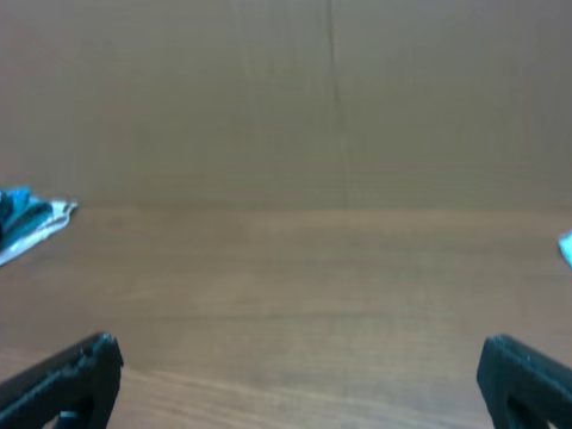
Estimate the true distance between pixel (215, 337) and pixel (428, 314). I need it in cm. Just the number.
24.8

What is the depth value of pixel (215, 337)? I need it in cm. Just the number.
45.5

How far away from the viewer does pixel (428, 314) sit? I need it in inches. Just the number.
17.2

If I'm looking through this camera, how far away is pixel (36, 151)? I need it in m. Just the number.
0.824

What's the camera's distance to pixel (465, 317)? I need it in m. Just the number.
0.423

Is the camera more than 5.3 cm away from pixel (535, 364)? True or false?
true

